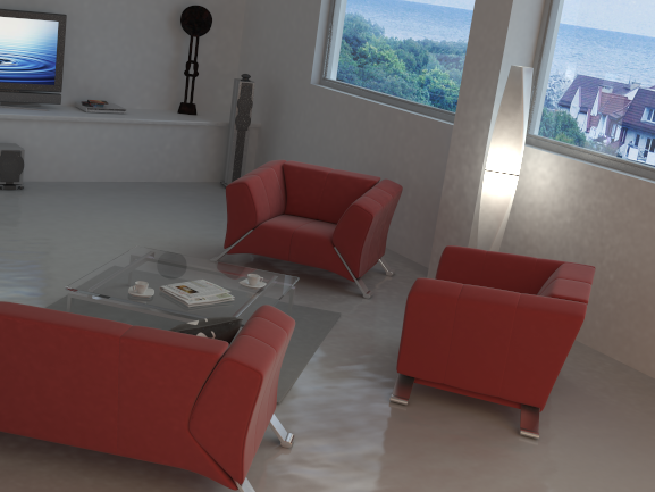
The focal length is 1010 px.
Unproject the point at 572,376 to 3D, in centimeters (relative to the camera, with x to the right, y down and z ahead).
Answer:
(153, 82, 643)

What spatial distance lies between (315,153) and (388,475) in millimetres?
5458

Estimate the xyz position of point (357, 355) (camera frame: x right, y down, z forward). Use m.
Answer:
(0.18, 0.67, 6.25)

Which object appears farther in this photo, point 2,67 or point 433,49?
point 2,67

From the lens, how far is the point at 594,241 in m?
6.99

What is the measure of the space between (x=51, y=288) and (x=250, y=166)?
14.6 feet

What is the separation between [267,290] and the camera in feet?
20.6

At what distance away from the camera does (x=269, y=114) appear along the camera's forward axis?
1053 cm

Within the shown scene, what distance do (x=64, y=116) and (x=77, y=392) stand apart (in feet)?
19.3

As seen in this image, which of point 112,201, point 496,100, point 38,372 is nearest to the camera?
point 38,372

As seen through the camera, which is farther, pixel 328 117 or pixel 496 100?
pixel 328 117

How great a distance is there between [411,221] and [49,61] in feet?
12.8

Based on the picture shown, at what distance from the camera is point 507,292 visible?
548 cm

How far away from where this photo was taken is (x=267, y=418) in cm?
471

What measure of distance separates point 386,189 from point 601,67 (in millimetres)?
1785

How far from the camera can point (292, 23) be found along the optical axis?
33.2ft

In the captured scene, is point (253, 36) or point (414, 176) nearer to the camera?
point (414, 176)

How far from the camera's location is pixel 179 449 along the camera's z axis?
4.15 m

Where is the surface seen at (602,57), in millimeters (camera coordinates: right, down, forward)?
(1869, -1287, 7062)

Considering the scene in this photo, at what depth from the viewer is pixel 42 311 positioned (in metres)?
4.11

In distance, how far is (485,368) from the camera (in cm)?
552

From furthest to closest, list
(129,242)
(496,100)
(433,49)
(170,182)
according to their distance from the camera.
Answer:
(170,182), (433,49), (129,242), (496,100)

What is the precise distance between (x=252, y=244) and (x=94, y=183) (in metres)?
2.92
